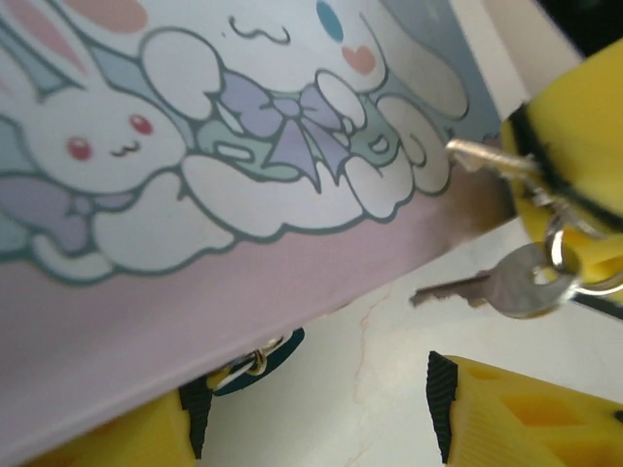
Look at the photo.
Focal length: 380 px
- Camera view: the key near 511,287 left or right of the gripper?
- With respect to the fingers, the key near 511,287 is located on the right.
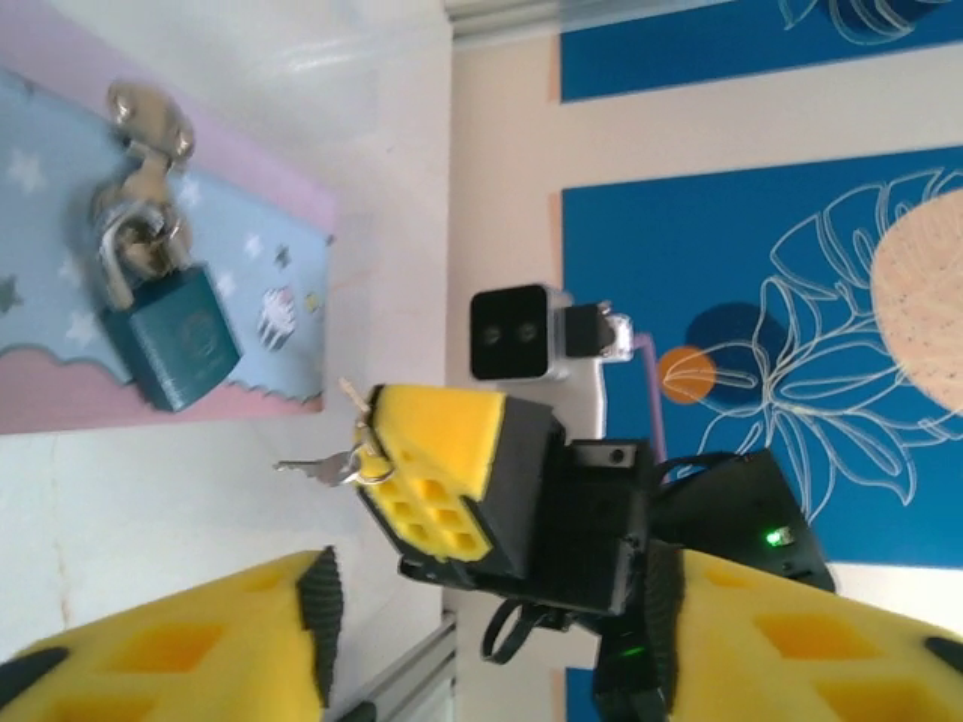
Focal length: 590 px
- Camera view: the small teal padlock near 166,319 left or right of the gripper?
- With respect to the fingers, the small teal padlock near 166,319 is located on the left.
